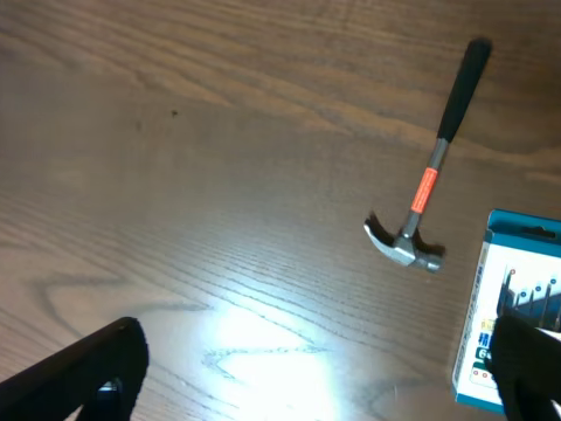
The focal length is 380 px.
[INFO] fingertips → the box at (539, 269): 24.3 cm.
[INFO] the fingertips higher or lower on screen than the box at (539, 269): Lower.
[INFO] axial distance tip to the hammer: 18.9 cm.
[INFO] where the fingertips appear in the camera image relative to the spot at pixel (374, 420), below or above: Above.
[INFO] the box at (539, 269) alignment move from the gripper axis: Right 16.4 cm and down 8.2 cm.
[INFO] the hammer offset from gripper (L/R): Right 7.2 cm.
